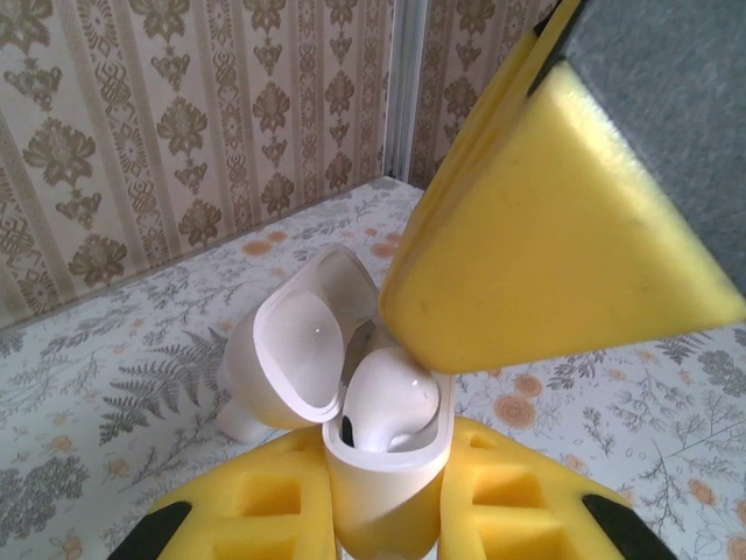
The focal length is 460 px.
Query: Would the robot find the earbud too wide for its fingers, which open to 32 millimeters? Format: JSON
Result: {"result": false}
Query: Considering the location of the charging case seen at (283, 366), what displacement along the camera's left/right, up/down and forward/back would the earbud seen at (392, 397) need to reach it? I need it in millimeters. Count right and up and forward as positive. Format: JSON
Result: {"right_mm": -17, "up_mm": 4, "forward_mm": 1}
